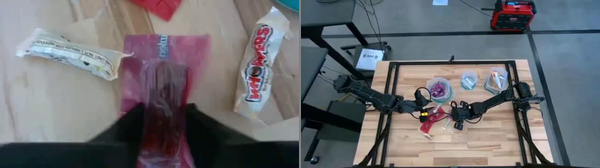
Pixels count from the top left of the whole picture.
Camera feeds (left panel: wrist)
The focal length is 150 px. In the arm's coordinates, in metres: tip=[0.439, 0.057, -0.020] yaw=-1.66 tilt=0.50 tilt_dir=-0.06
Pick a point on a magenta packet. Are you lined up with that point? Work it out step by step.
Magenta packet: at (161, 88)
Spot straight below the gripper: (163, 109)
Offset right in the picture ≈ -0.002 m
Offset up in the picture ≈ 0.014 m
Picture right, in the arm's axes = (cos(yaw), sin(yaw)) = (cos(-1.66), sin(-1.66)) = (-0.089, -0.996)
Picture up, in the arm's axes = (-sin(yaw), cos(yaw)) = (0.996, -0.089)
Move = offset right × picture right + offset up × picture up = -0.002 × (-0.089, -0.996) + 0.014 × (0.996, -0.089) = (0.014, 0.001) m
New position = tip + move = (0.439, 0.057) + (0.014, 0.001) = (0.453, 0.058) m
Distance to move = √(0.014² + 0.001²) = 0.014 m
Lined up (within 0.02 m)? 0.014 < 0.02, so yes
